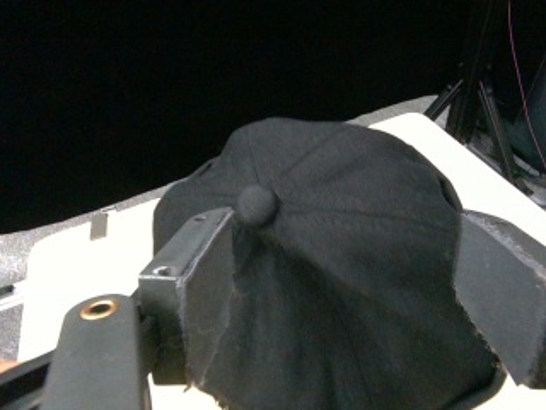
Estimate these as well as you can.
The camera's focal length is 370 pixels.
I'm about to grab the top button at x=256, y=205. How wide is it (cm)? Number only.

1.5

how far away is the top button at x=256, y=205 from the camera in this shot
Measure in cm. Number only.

13.9

